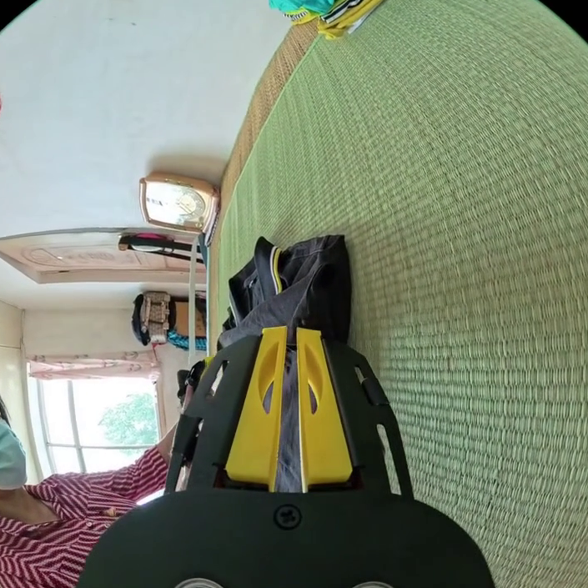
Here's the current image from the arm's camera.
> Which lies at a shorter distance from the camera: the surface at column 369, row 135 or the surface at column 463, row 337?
surface at column 463, row 337
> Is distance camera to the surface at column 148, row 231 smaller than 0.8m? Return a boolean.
false
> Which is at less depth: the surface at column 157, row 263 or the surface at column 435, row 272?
surface at column 435, row 272
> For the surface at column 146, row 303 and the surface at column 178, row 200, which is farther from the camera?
surface at column 146, row 303
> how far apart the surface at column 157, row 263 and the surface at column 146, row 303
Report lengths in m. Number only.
0.489
